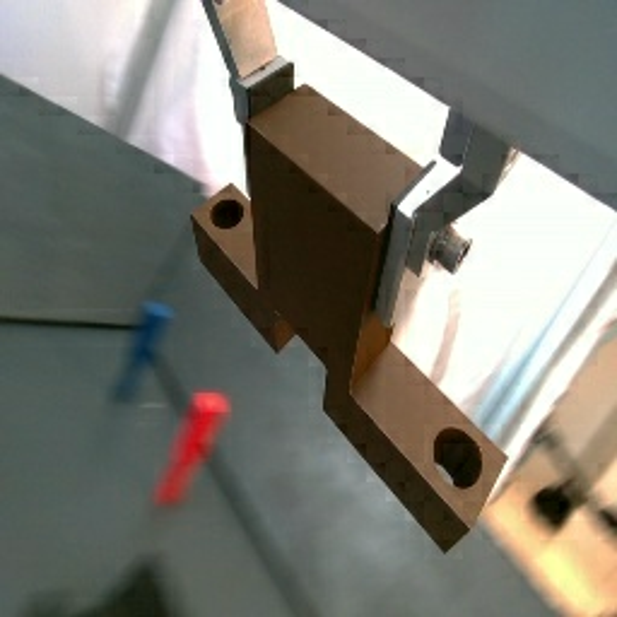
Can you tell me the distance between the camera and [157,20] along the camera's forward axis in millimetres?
805

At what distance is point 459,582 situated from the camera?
1.317 feet

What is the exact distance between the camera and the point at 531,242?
1.912 ft

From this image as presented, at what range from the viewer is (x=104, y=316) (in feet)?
1.664

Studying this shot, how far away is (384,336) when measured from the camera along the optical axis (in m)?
0.166

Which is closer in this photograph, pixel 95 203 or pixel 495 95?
pixel 495 95

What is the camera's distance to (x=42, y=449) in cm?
34.0

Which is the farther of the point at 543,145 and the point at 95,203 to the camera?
the point at 95,203

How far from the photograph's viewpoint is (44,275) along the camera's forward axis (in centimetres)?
44.3

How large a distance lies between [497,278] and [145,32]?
2.643 ft

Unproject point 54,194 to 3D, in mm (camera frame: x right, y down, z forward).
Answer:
(-301, -107, 455)

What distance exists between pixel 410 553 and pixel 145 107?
2.733 feet

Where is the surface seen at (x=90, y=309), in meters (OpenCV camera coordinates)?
(-0.276, -0.002, 0.490)

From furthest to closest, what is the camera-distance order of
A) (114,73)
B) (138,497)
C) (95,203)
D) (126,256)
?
(114,73) → (126,256) → (95,203) → (138,497)

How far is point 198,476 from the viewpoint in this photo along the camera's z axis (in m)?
0.435

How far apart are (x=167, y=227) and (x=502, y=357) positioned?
56.8 cm

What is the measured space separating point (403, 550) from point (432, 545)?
33 mm

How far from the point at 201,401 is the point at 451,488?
262 mm

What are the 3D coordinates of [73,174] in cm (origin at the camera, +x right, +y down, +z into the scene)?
(-28.9, -13.0, 47.4)

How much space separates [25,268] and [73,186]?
9.8 centimetres

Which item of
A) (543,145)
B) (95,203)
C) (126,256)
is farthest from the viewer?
(126,256)

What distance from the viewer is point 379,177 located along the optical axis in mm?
122

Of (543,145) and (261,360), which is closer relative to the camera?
(543,145)
